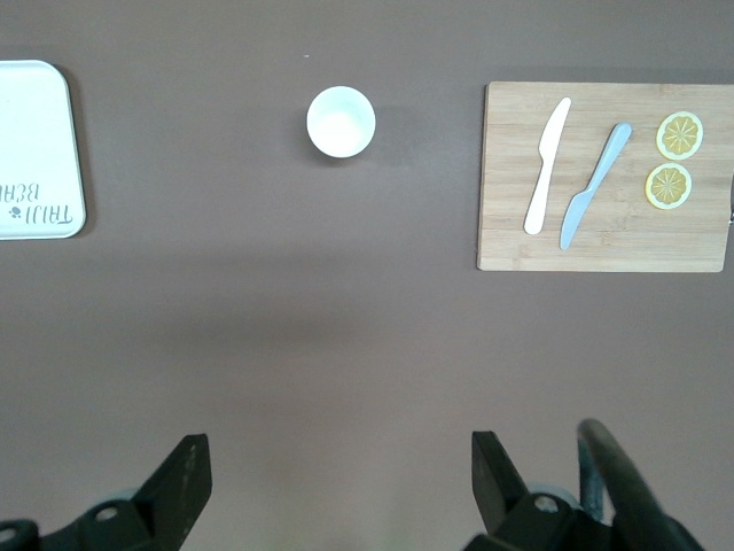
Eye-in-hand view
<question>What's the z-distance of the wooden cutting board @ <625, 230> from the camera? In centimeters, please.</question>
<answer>58.3</answer>
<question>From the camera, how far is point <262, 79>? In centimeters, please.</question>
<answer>56.3</answer>
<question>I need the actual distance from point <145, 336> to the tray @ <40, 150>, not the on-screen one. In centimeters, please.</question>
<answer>27.7</answer>
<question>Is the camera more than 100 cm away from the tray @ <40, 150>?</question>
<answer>No</answer>
